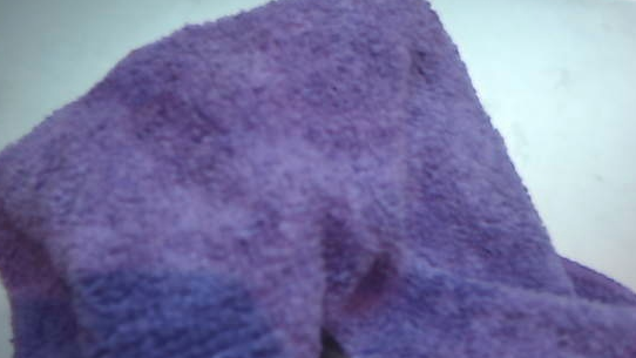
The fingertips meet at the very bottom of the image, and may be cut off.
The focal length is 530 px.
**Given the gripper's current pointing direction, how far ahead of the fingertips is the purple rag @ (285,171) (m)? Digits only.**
0.038

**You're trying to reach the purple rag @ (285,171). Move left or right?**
right

